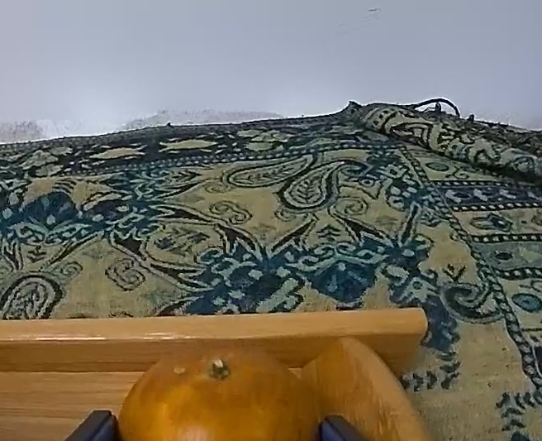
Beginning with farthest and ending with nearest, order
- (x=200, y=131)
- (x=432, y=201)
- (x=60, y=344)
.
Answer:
1. (x=200, y=131)
2. (x=432, y=201)
3. (x=60, y=344)

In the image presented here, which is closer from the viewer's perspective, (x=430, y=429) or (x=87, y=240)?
(x=430, y=429)

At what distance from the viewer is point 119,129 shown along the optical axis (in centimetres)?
49.8

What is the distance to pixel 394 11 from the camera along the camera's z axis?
474 mm

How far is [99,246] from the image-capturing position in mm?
295

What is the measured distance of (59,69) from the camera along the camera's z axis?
1.618 ft

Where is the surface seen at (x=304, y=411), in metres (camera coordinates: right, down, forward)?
(0.008, 0.043, 0.135)

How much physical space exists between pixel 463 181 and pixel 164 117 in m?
0.259

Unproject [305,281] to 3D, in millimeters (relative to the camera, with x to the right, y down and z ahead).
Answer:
(15, 26, 266)

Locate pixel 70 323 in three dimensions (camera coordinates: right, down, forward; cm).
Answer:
(-7.1, 3.6, 20.8)

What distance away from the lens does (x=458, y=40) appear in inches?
19.09

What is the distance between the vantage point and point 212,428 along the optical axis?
4.87 inches

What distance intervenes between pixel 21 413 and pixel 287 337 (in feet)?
0.314

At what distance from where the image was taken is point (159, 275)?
273 mm

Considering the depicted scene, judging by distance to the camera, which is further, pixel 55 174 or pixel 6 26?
pixel 6 26

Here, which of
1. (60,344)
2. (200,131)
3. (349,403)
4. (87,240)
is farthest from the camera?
(200,131)

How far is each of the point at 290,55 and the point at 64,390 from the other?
1.183 ft

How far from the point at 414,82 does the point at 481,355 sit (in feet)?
1.080

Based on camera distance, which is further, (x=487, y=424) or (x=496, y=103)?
(x=496, y=103)

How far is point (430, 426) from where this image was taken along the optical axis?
7.68 inches

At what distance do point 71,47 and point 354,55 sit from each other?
23.4cm

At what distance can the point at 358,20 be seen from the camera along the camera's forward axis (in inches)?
18.84

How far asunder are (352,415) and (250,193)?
0.185m
